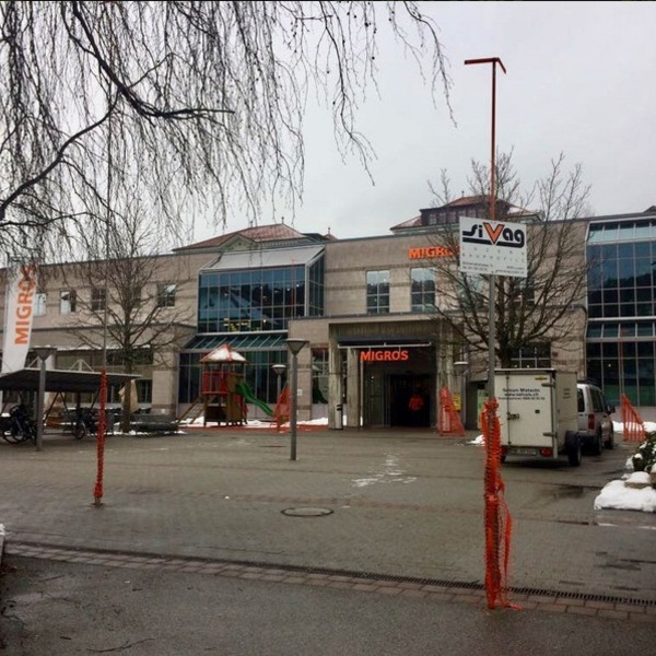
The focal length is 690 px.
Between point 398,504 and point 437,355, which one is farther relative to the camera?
point 437,355

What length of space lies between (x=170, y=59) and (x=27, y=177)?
1.93 m

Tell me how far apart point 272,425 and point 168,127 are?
31770 mm

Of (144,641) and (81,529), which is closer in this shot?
(144,641)

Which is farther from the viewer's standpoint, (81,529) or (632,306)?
(632,306)

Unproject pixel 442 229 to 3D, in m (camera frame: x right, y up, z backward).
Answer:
(4.88, 4.22, -29.47)

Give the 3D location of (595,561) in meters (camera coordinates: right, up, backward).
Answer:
(2.76, -2.41, -7.14)

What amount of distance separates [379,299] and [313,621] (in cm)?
4168

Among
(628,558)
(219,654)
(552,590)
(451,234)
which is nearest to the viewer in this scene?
(219,654)

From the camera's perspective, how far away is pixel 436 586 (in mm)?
6258

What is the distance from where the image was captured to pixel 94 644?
4.82m

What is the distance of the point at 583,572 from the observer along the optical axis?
6.69 metres

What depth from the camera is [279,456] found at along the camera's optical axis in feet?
62.9

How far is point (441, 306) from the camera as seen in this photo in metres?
37.9

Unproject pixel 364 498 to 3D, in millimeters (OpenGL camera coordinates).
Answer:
(604, -2805, -11391)

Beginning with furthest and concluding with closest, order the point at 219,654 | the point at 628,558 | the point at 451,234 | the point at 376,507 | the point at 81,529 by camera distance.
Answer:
the point at 451,234
the point at 376,507
the point at 81,529
the point at 628,558
the point at 219,654

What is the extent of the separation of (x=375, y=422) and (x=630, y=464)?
2448cm

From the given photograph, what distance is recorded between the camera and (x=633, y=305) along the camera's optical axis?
4003 cm

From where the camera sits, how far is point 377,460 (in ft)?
59.5

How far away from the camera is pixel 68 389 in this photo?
27.7 metres

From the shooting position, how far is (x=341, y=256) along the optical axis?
47.8m

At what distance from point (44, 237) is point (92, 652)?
4487mm

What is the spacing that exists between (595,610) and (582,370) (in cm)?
3137
